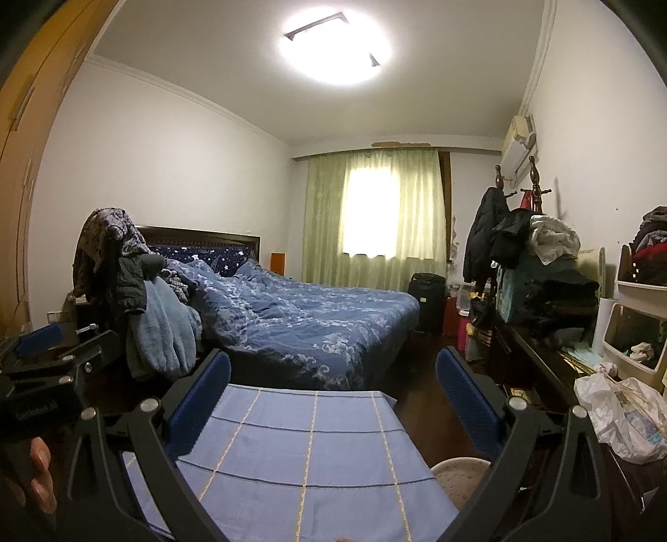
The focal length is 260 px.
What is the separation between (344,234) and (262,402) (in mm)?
3156

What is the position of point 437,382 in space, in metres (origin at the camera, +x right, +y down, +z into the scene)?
(0.777, 0.807, 1.727)

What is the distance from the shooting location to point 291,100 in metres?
2.332

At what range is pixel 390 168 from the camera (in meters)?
3.255

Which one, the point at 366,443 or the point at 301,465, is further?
the point at 366,443

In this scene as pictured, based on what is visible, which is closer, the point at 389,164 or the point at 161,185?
the point at 161,185

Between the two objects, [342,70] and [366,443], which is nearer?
[366,443]

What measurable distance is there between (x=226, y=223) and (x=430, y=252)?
2521 millimetres

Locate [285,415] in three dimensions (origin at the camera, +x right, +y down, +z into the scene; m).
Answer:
(-0.115, 0.325, 0.531)

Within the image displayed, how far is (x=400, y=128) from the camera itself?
2842 mm

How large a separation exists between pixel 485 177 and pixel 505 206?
160.7 cm

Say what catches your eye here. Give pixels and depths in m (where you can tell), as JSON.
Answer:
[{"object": "round stool", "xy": [462, 471], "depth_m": 0.435}, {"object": "crumpled white plastic bag", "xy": [625, 412]}, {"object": "dresser", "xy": [537, 345], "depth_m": 0.677}]

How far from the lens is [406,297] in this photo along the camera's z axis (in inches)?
79.25

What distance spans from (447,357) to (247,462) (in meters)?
0.443

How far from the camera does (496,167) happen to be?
65.84 inches

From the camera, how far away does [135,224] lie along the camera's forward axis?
1720 mm

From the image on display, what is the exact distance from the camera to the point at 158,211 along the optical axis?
6.325ft

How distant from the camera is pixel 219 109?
2.300m
